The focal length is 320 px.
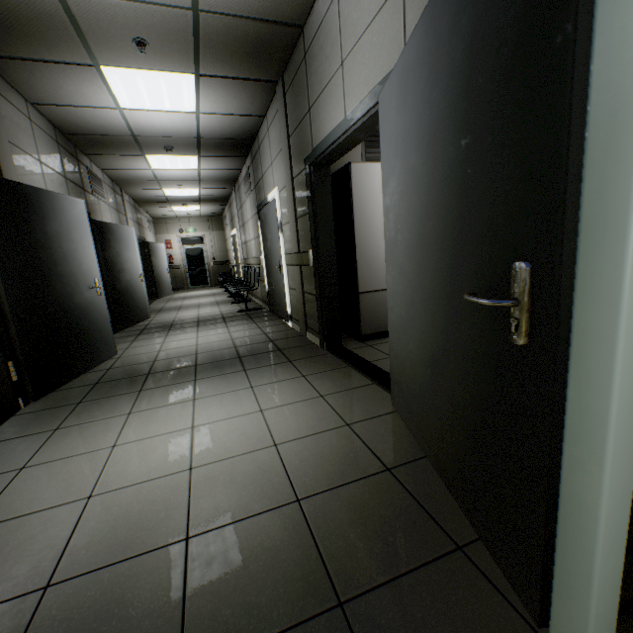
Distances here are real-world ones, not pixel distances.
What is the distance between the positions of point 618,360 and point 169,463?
2.11 meters

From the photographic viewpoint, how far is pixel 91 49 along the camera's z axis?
10.2 feet

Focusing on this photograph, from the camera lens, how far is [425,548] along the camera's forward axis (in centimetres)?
123

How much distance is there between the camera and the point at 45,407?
285 centimetres

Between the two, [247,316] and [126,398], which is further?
[247,316]

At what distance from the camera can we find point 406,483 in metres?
1.57

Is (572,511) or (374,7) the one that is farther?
(374,7)

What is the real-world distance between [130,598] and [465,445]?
1360 millimetres

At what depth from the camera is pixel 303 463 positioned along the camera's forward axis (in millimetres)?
1789

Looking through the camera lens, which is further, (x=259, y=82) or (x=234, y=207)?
(x=234, y=207)

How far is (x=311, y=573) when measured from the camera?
117cm

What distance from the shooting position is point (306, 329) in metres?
4.45

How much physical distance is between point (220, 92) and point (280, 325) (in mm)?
3378

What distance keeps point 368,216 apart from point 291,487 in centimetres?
304

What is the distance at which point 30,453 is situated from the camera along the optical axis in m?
2.13

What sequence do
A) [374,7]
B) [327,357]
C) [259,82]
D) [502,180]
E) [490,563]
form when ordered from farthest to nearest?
[259,82] → [327,357] → [374,7] → [490,563] → [502,180]

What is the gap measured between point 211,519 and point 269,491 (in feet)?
0.95

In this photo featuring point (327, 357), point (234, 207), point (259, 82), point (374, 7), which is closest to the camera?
point (374, 7)

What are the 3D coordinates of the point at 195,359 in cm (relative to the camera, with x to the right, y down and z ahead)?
(-150, 53, 391)

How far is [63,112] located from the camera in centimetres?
424

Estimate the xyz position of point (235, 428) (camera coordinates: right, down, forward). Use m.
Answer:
(-0.57, 0.79, 2.22)

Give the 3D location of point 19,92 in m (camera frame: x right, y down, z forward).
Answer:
(-3.50, -2.64, 3.73)

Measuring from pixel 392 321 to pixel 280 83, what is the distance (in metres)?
3.56
